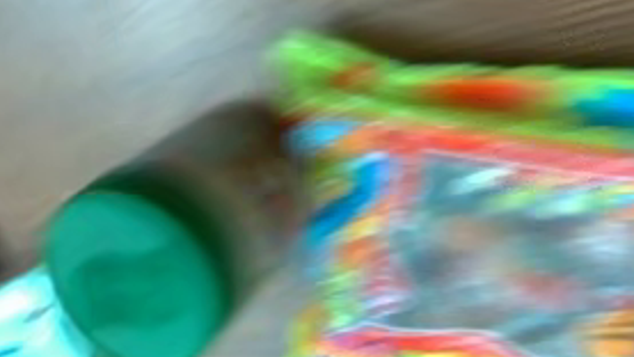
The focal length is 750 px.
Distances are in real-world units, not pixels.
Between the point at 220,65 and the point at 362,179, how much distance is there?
7.8 centimetres

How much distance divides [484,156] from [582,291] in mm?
52

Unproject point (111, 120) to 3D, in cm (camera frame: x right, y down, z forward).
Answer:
(-9.0, -2.5, 31.6)

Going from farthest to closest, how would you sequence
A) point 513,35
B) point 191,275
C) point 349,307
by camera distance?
1. point 349,307
2. point 513,35
3. point 191,275

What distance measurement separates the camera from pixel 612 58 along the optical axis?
238mm

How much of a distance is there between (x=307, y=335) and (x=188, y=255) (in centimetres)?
8.1

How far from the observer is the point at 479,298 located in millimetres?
252

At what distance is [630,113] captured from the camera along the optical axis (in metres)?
0.221

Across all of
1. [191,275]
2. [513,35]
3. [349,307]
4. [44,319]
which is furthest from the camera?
[44,319]

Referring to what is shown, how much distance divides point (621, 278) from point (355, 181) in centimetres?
8.5

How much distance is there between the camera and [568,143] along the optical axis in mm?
226

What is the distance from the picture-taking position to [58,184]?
343mm

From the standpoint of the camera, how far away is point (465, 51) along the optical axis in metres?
0.252

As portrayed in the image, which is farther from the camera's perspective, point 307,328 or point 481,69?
point 307,328

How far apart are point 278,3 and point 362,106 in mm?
53

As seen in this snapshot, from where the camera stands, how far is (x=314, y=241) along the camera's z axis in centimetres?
26.4

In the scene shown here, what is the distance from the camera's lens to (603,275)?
236mm

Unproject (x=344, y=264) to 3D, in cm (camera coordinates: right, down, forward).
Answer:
(0.9, 3.0, 26.0)

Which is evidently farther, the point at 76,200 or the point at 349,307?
the point at 349,307

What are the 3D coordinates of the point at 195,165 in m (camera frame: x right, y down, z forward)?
(-0.040, -0.004, 0.240)

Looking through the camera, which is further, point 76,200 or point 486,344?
point 486,344

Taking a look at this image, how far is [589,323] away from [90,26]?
218mm

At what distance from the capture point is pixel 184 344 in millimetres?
233
